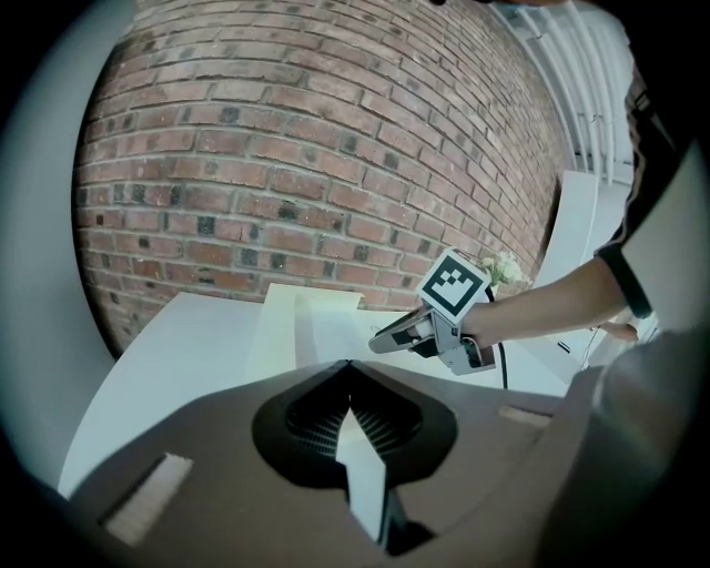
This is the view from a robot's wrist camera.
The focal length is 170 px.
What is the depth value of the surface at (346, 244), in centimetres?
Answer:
~39.6 centimetres.
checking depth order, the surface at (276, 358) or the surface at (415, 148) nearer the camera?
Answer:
The surface at (276, 358).
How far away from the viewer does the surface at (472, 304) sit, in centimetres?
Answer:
~16.0 centimetres.
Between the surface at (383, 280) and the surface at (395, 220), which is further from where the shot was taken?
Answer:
The surface at (383, 280).
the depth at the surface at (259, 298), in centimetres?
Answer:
~38.3 centimetres.
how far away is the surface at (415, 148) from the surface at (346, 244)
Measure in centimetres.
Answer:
~30.6 centimetres.
